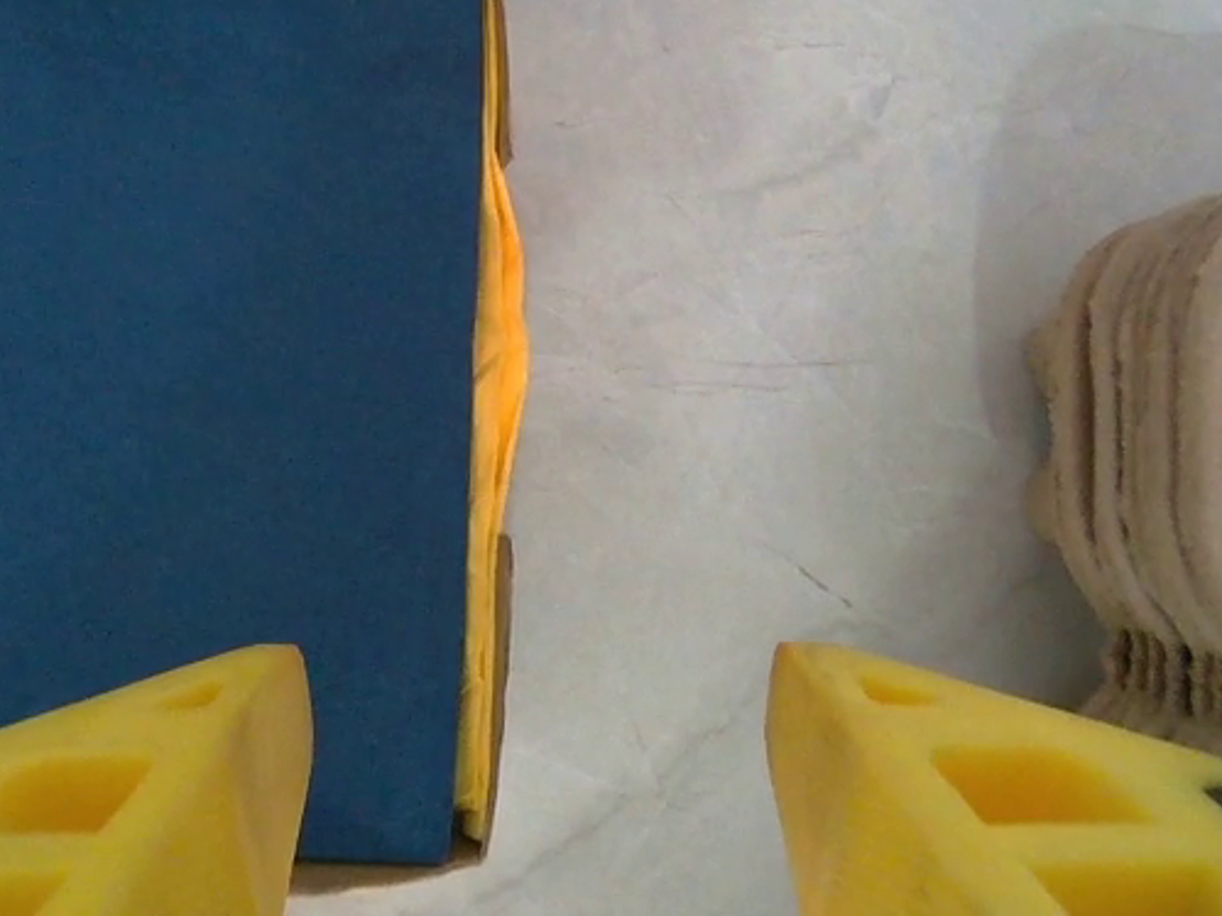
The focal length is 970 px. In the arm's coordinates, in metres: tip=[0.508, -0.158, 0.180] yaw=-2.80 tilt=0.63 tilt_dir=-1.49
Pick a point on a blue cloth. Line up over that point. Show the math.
Blue cloth: at (121, 182)
Where the gripper would land: (434, 578)
Offset right in the image ≈ -0.068 m
Offset up in the image ≈ 0.085 m
Image right, in the arm's axes = (cos(yaw), sin(yaw)) = (cos(-2.80), sin(-2.80)) = (-0.942, -0.335)
Image up, in the arm's axes = (-sin(yaw), cos(yaw)) = (0.335, -0.942)
Move = offset right × image right + offset up × image up = -0.068 × (-0.942, -0.335) + 0.085 × (0.335, -0.942) = (0.093, -0.057) m
Goal = tip + move = (0.508, -0.158) + (0.093, -0.057) = (0.601, -0.215) m
Length of the move = √(0.093² + (-0.057)²) = 0.109 m
Already lined up (within 0.02 m)? 0.109 ≥ 0.02, so no
